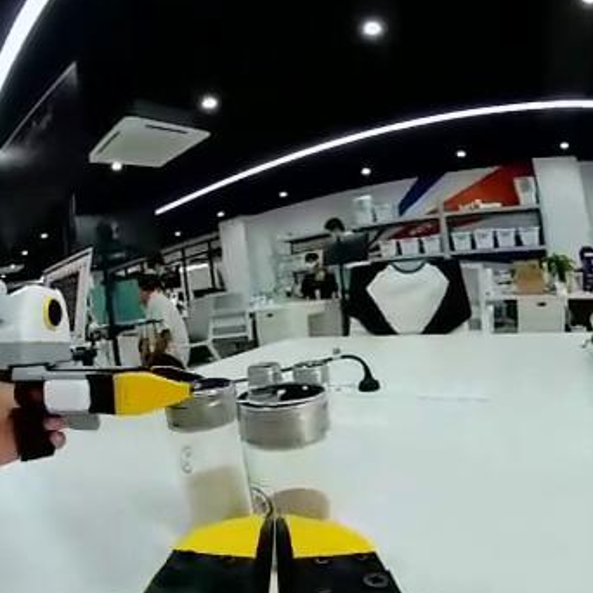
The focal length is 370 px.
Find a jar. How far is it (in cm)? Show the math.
Position in the image: (283, 417)
Opposite edges: (245, 451), (325, 449)
Apparent size = sqrt((325 - 245)**2 + (451 - 449)**2) = 80 px
Physical size ~ 4.6 cm
Depth = focal length * physical size / apparent size = 370 * 4.6 / 80 = 21.3 cm
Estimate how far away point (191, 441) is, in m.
0.242
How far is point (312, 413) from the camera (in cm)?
19.7
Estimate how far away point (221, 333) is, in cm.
364.1
